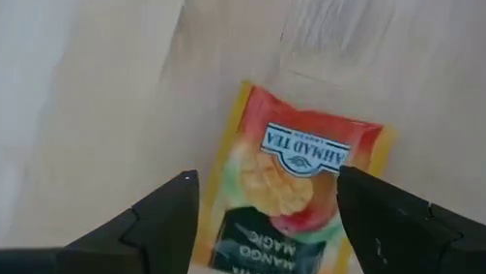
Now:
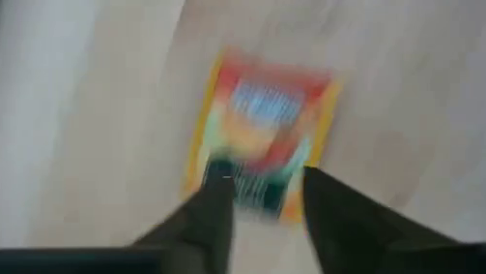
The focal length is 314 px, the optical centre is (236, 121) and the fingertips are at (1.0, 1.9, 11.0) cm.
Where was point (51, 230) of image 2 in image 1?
out of view
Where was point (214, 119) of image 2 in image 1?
[233, 166]
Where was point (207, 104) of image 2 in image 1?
[224, 147]
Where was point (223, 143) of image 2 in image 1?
[244, 199]
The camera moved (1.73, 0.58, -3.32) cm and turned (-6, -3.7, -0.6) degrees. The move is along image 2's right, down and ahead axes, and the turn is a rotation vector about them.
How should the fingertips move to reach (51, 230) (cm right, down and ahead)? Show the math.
Same point in image 1: out of view, so can't triangulate
Estimated depth ≈ 18.4 cm
Right of the camera ≈ -11.0 cm
Down from the camera ≈ 6.5 cm
From the fingertips = (right, down, depth) - fingertips = (-11.0, 6.5, 18.4) - (1.0, 1.9, 11.0) = (-12.0, 4.6, 7.4) cm
Would the fingertips close on that exact spot? no
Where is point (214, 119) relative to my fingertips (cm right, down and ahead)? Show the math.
Same point in image 1: (233, 166)
Lens distortion: small
With the camera's turn undone = (233, 166) rotated by (6, 3.7, 0.6) degrees = (253, 133)
Disparity in x = 253 - 214 = 39 px
Pixels from centre = 253 - 236 = 17 px
Depth = (focal length × move right - pixels from centre × move ahead) / disparity = (314 × 1.73 - 17 × (-3.32)) / 39 = (543.22 - (-56.44)) / 39 = 599.66 / 39 = 15.4 cm
Right of the camera = (x - centre x) × depth / focal length = (214 - 236) × 15.4 / 314 = -1.1 cm
Down from the camera = (y - centre y) × depth / focal length = (119 - 121) × 15.4 / 314 = -0.1 cm
From the fingertips = (right, down, depth) - fingertips = (-1.1, -0.1, 15.4) - (1.0, 1.9, 11.0) = (-2.1, -2.0, 4.4) cm
Would the fingertips close on that exact spot? no
